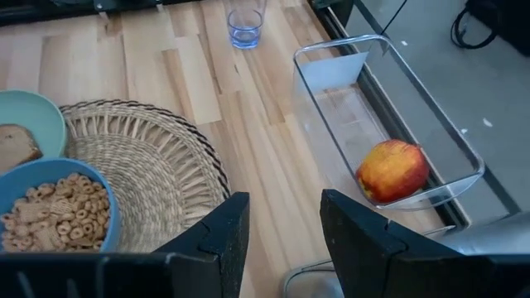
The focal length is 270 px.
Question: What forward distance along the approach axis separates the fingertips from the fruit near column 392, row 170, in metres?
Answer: 0.203 metres

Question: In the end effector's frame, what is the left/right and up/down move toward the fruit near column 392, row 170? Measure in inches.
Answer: Right 5.8 inches; down 3.2 inches

